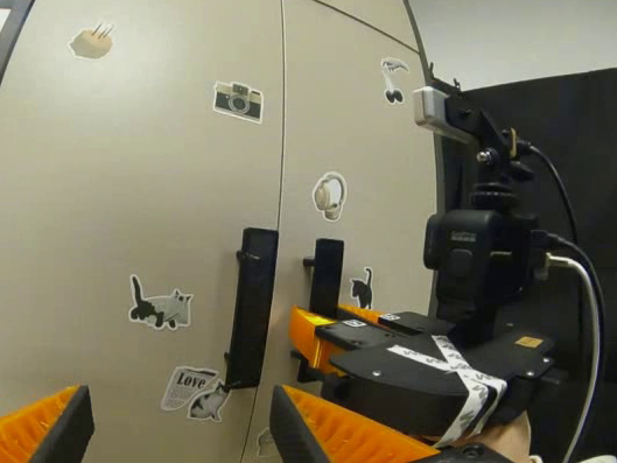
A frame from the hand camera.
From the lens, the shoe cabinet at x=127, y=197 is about 25.0 centimetres away.
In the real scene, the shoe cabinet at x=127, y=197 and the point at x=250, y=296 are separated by 12.6 centimetres, point to point.
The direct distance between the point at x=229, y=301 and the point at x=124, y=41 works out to 26.8 centimetres.
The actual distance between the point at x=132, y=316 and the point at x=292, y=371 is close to 16.8 centimetres.
